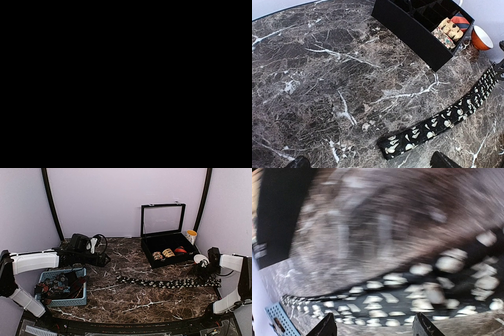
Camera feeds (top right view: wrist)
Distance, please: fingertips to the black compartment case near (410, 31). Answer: around 329 mm
